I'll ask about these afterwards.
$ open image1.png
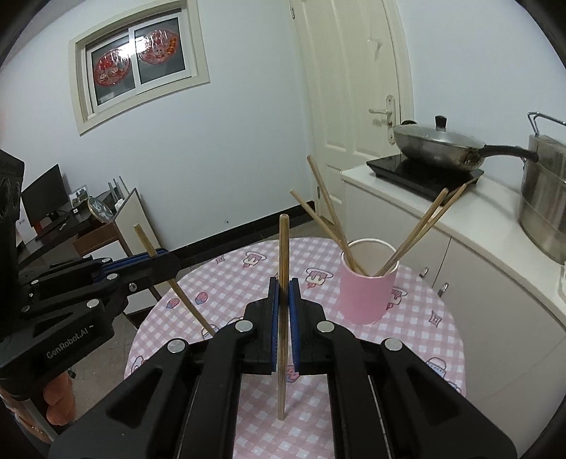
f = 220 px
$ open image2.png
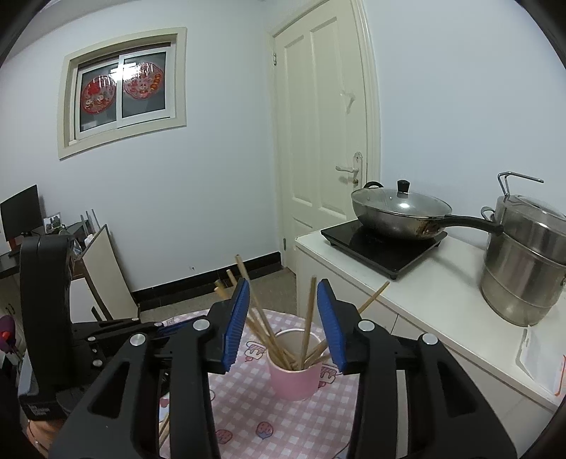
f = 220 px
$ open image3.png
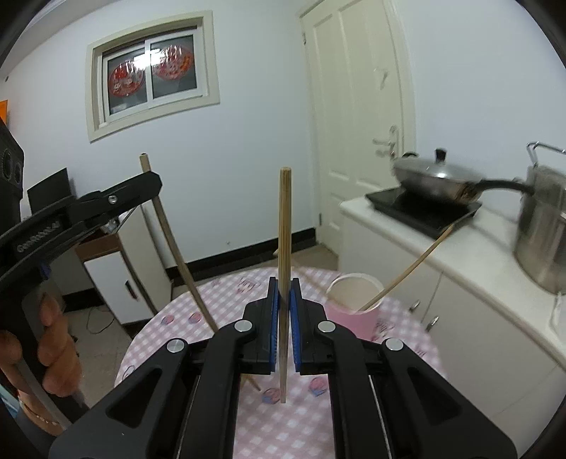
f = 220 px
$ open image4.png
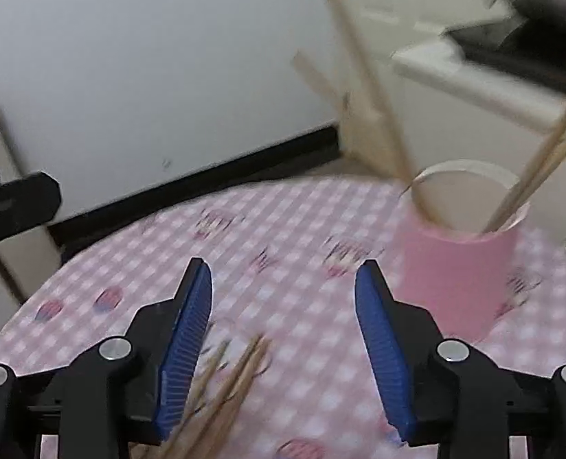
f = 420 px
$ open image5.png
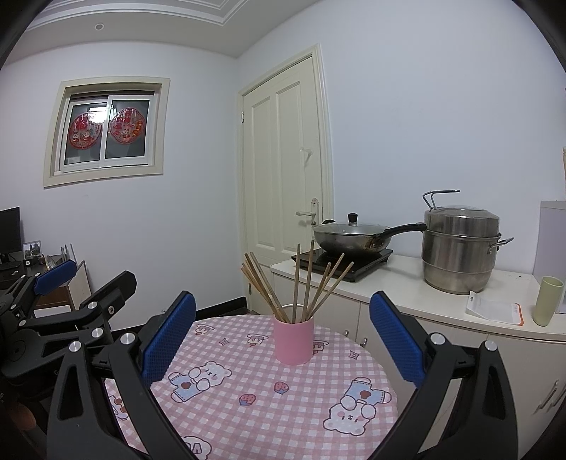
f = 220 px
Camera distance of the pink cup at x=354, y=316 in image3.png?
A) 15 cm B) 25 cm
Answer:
B
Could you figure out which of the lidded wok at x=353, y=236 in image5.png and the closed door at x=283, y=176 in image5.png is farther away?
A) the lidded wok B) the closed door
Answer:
B
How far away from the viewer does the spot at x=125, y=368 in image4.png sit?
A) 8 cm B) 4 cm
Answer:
A
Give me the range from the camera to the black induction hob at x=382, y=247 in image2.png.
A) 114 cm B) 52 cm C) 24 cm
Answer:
B
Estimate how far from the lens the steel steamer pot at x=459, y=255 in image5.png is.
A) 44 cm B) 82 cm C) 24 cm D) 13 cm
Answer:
A
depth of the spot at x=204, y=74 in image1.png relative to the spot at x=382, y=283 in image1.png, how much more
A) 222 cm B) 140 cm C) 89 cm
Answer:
C
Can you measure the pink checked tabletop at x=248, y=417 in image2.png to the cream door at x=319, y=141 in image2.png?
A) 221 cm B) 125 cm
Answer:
B
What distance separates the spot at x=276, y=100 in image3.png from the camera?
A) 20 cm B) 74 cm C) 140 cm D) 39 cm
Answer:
C
